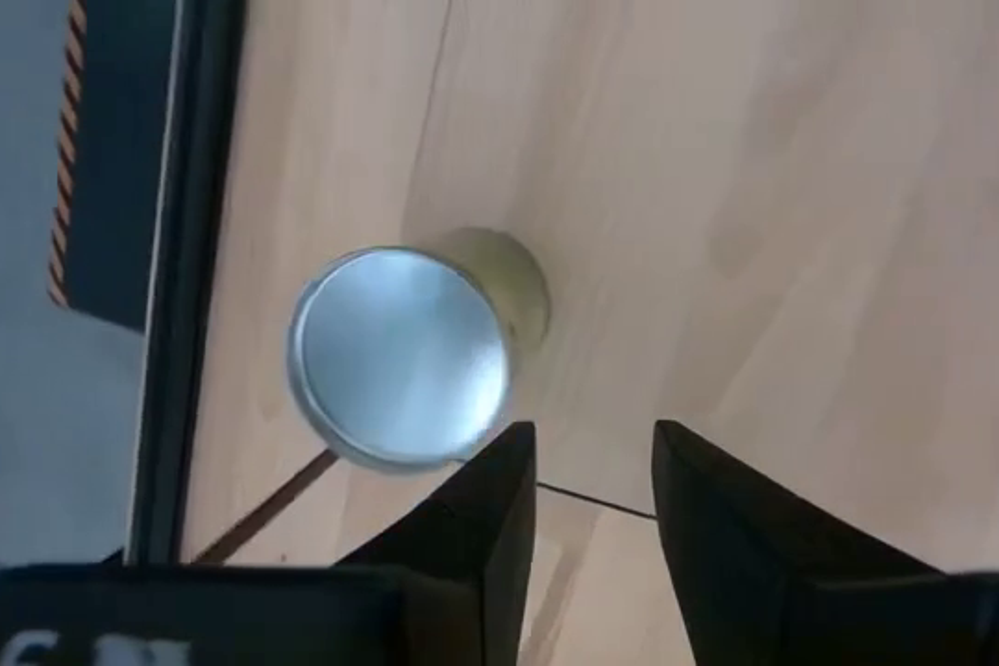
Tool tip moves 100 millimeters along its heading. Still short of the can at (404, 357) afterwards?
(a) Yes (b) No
b
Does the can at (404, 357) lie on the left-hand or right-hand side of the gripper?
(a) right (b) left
b
